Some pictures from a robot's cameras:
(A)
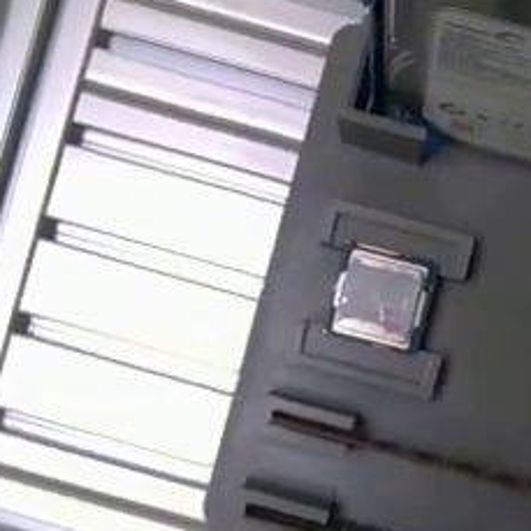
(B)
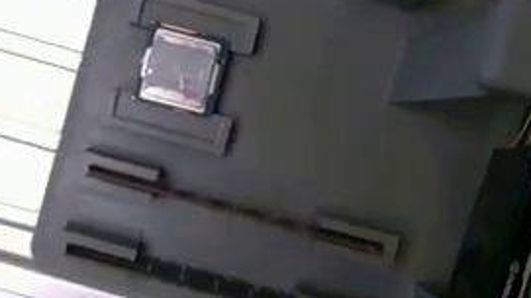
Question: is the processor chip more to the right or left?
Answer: left

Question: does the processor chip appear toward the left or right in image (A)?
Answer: right

